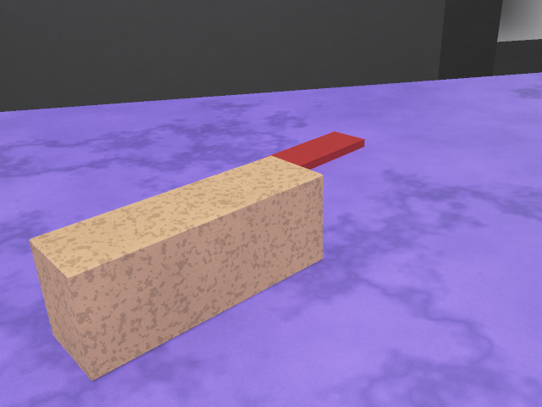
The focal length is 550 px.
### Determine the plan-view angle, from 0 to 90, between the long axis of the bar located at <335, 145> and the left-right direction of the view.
44 deg

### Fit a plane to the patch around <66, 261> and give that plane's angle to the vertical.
90 deg

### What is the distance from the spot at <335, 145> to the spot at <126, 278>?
21 cm

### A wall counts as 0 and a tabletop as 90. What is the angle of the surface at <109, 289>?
0 deg

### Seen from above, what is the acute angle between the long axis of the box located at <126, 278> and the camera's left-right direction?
41 deg

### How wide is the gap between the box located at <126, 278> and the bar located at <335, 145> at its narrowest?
7 cm

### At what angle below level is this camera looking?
25 deg

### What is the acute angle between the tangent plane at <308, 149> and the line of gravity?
90 deg

